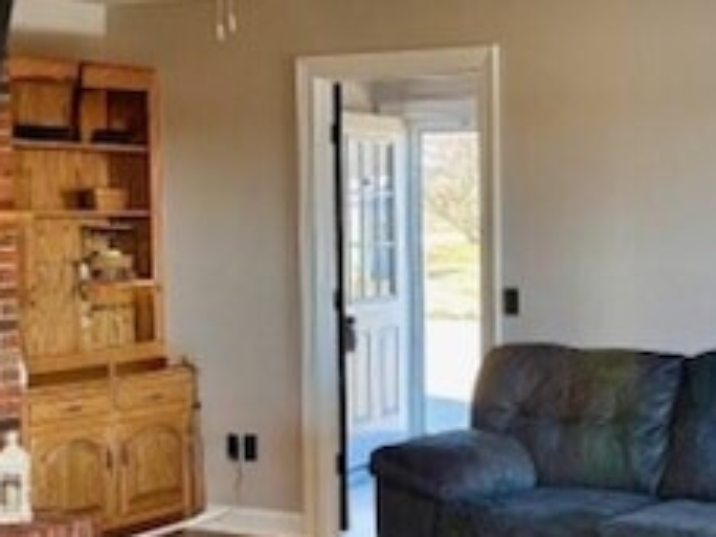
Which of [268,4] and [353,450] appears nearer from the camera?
[268,4]

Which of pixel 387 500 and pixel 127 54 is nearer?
pixel 387 500

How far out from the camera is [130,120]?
6694mm

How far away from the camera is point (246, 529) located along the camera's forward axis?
21.6ft

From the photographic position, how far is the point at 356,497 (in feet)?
23.6

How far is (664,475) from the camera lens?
4.88 meters

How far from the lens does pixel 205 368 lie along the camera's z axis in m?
6.70

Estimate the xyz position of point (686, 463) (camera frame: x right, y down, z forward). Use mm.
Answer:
(1102, 655, 4846)

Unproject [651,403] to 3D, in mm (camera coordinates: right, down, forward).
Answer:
(1014, 466, 5000)

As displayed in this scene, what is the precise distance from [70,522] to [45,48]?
2.17m

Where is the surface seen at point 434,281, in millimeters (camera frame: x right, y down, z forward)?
(447, 73, 8478)

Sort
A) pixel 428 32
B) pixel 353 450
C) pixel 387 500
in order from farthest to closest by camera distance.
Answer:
pixel 353 450 > pixel 428 32 > pixel 387 500

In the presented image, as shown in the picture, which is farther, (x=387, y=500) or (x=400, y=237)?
(x=400, y=237)

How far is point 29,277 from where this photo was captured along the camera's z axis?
631 centimetres

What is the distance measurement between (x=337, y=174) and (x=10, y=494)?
6.21 ft

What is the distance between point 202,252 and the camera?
6.70m

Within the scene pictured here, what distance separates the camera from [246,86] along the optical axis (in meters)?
6.53

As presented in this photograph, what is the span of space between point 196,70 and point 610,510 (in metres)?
3.03

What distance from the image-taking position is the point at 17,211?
5.96 metres

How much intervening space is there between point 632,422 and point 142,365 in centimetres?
252

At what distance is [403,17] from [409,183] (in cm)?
211

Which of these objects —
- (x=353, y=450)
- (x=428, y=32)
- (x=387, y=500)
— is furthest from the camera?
(x=353, y=450)

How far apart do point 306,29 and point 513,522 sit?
2.57 meters
